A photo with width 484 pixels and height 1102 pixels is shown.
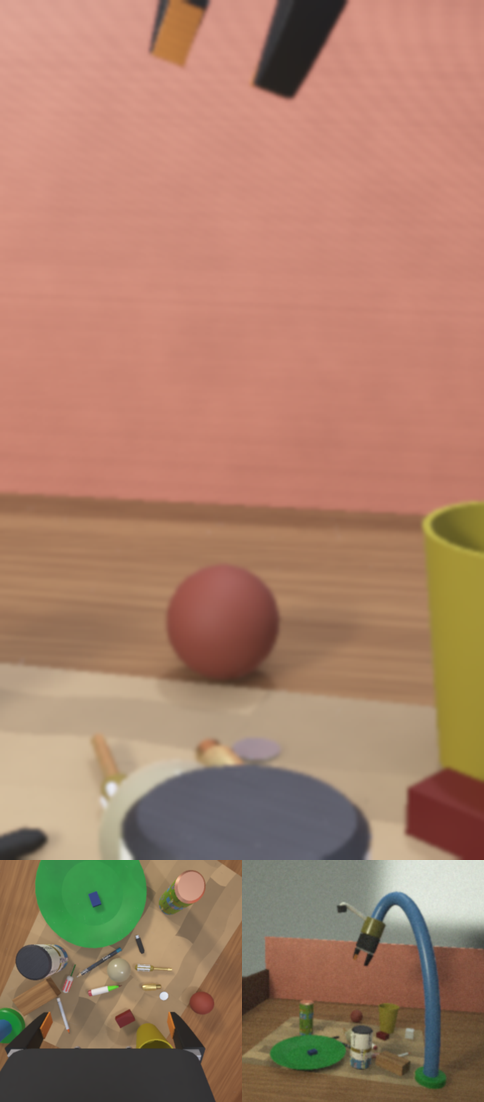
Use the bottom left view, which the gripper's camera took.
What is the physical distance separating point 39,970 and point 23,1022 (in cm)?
21.3

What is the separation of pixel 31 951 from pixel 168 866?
35.2 cm

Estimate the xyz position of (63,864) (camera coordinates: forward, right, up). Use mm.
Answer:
(417, -127, 256)

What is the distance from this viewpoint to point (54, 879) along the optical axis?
0.422m

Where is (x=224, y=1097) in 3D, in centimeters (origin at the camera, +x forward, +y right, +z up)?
(54.9, 30.6, -34.3)

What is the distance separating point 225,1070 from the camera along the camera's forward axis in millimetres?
532

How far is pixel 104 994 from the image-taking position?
1.587 feet

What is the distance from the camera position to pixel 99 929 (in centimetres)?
44.6

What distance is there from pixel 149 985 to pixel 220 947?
0.661 ft

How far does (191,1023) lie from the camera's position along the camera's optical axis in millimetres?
503

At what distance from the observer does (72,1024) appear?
1.633 feet

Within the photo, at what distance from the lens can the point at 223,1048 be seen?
20.41 inches

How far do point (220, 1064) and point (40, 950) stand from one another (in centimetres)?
54.7

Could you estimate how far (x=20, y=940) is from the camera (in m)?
0.457

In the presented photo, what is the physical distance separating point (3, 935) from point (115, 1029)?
35.9 centimetres

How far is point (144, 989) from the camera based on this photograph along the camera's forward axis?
468 millimetres

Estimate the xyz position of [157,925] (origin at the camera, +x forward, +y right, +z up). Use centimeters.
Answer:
(45.3, 8.9, 13.5)
